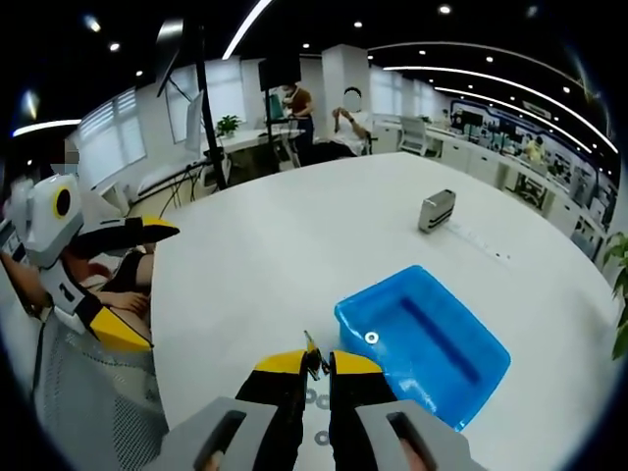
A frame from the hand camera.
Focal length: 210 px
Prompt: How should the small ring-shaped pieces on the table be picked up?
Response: Gently, by their edges

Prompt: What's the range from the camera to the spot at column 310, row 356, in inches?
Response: 3.8 inches

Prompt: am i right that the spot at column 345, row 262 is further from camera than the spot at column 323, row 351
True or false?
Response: true

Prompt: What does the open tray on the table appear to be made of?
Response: The tray appears to be made of plastic.

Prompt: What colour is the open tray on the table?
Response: Blue

